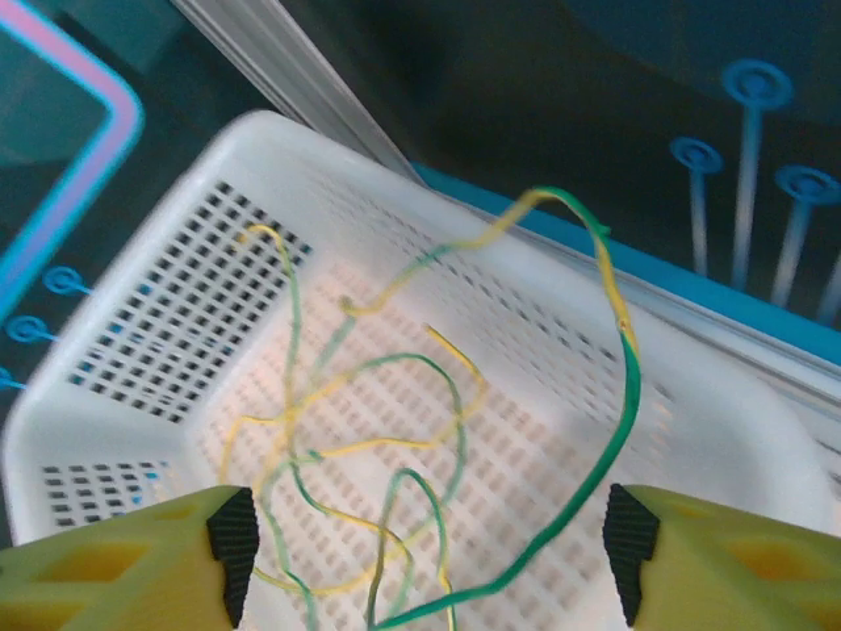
Does the white basket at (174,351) appear on the right-hand side relative to the gripper?
a) Yes b) No
Answer: b
How far is the white basket beyond where the jaws currently end, along the gripper axis?
a) 23.6cm b) 13.6cm
Answer: a
